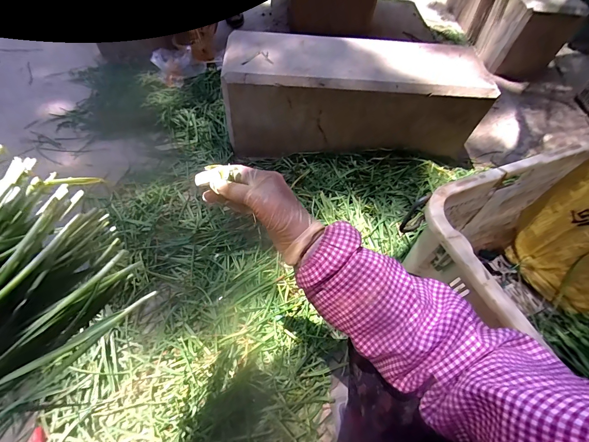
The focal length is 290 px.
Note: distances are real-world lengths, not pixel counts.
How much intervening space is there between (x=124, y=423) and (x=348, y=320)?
1.838 feet

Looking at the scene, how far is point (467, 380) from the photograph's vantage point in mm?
252

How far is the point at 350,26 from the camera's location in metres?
1.28

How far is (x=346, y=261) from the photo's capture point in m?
0.30

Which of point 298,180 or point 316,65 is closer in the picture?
point 316,65

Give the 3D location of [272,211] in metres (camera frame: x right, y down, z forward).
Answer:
(-0.023, -0.009, 0.298)

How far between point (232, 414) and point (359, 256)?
1.580 ft

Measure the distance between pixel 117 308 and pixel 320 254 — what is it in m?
0.64

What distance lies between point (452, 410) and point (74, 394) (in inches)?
27.76

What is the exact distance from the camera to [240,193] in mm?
308

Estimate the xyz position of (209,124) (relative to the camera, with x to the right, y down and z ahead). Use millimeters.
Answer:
(-284, -322, 977)

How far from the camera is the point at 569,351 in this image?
666 millimetres

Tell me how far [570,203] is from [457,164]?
0.37m

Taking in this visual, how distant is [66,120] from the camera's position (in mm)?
1068

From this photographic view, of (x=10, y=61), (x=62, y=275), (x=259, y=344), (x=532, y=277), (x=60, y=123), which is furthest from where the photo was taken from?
(x=10, y=61)

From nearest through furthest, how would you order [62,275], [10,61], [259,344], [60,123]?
[62,275] < [259,344] < [60,123] < [10,61]

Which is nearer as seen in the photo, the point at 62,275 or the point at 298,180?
the point at 62,275

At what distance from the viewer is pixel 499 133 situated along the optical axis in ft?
3.48

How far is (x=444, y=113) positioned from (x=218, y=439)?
0.97m

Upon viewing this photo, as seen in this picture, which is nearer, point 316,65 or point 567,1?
point 316,65

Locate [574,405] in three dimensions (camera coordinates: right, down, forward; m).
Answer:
(0.178, 0.117, 0.186)

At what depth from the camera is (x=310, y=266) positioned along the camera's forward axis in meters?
0.31

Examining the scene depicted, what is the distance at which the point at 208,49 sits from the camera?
1295 millimetres
